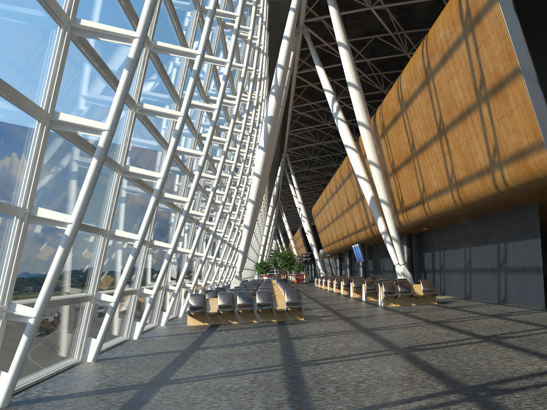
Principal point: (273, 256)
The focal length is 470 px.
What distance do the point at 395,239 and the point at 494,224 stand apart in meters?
5.31

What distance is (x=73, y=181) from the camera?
6.48m

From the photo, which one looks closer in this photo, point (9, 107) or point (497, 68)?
point (9, 107)

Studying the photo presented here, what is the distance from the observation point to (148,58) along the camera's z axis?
26.8 ft

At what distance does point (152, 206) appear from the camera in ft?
26.3

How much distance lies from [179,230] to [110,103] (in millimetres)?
3962

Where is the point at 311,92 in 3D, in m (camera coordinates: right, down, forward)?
(3.30, -14.39, 41.28)

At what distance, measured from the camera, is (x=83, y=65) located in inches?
240

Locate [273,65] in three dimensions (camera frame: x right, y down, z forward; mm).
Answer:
(-16, -11689, 28931)

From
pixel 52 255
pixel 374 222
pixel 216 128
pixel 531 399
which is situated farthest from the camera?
pixel 374 222

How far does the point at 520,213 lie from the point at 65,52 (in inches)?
524

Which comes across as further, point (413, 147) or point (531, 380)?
point (413, 147)

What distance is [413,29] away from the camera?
107 ft

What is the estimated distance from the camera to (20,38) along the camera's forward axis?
4672 mm

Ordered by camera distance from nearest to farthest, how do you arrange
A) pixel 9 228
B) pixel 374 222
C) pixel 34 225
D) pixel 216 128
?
1. pixel 9 228
2. pixel 34 225
3. pixel 216 128
4. pixel 374 222

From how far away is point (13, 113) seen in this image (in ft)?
15.8

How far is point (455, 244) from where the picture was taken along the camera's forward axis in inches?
761

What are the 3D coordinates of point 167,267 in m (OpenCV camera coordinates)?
(-2.41, 0.25, 10.71)

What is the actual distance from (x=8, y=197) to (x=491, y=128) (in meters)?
10.6

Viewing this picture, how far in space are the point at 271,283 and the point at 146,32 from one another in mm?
23432

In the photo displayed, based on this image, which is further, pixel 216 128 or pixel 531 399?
pixel 216 128

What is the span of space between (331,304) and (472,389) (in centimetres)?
1352

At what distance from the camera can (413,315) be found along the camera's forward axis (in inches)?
510
